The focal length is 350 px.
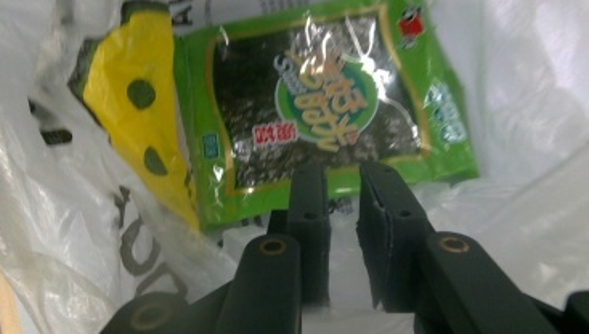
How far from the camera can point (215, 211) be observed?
153 mm

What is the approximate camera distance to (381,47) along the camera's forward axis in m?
0.169

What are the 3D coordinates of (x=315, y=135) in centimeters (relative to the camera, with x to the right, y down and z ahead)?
(1.0, -1.4, 16.1)

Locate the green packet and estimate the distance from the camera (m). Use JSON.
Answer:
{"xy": [333, 98], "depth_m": 0.167}

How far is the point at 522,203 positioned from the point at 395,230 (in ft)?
0.404

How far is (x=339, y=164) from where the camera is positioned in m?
0.155

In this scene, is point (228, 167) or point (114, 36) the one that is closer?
point (114, 36)

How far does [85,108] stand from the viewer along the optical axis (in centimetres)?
12.5

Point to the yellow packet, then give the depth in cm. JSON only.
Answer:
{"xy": [134, 113], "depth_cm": 13.4}

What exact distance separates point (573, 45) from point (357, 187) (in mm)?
151

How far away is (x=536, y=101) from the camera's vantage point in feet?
0.576

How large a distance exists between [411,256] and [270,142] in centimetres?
10.0

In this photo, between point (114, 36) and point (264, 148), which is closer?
point (114, 36)

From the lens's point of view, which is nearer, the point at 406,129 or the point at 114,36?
the point at 114,36

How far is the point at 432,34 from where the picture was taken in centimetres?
16.5

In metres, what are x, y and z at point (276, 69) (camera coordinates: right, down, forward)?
(-0.008, -0.048, 0.173)

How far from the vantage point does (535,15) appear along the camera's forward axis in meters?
0.189

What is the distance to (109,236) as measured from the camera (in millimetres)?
157

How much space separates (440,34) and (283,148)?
11.2 cm
